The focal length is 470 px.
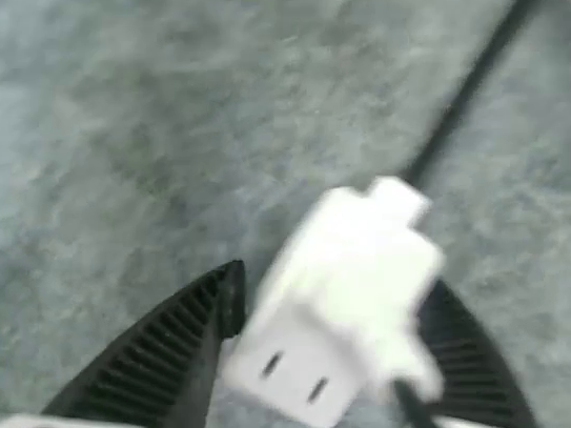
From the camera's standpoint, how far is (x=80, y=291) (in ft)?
0.419

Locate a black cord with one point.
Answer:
(475,77)

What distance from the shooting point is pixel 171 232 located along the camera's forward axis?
0.122m

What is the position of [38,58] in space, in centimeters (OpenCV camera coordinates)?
(-5.9, -3.7, 11.4)

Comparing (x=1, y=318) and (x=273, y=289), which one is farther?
(x=1, y=318)

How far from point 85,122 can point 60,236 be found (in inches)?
1.21

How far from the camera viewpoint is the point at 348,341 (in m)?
0.099

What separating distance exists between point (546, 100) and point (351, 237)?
0.186ft

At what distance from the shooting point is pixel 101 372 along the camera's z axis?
0.087 meters

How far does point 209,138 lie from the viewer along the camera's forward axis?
11.6 cm

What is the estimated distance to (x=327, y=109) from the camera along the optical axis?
113 mm

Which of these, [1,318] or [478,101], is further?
[1,318]

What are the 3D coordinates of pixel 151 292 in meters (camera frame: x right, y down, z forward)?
(-0.036, 0.021, 0.127)

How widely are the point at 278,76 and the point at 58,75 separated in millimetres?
53

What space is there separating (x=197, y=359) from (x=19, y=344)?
0.068 meters

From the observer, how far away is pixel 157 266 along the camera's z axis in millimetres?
125

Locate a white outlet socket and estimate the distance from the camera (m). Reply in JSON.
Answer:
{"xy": [351, 285], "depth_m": 0.098}

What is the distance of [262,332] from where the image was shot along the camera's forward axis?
10.3cm
